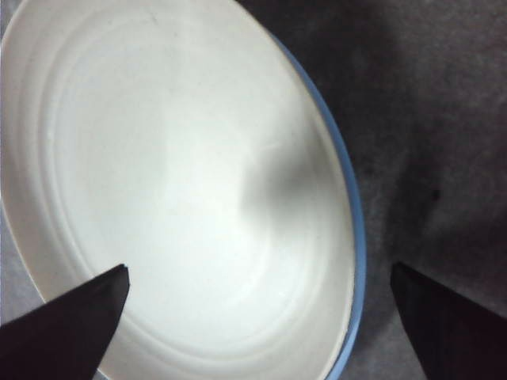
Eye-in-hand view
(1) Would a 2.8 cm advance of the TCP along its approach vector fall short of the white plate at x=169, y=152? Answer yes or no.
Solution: Yes
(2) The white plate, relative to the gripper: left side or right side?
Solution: Left
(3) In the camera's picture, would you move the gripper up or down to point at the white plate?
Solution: Up
